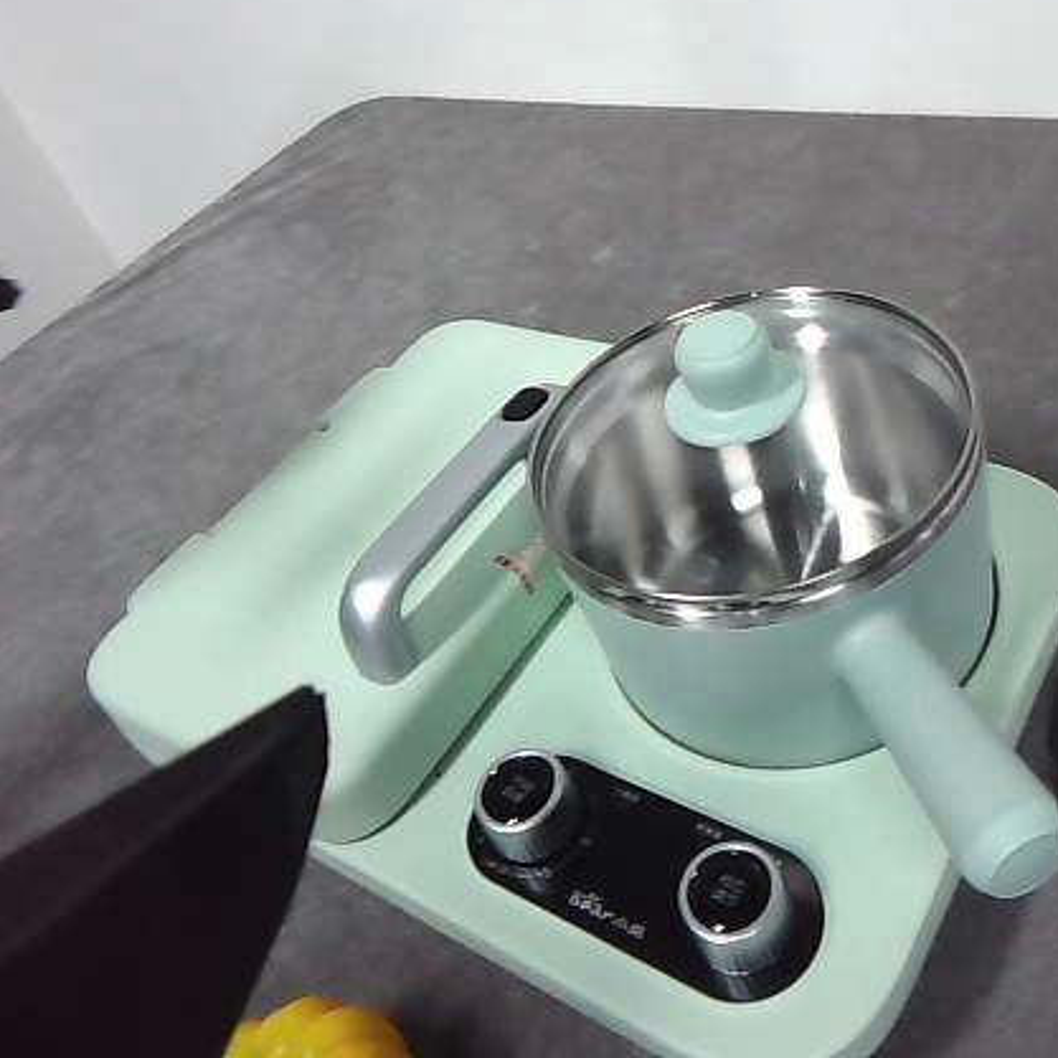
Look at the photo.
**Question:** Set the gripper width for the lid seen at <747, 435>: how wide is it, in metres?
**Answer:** 0.101

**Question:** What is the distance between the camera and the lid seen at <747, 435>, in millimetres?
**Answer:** 364

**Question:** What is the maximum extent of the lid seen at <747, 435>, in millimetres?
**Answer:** 151

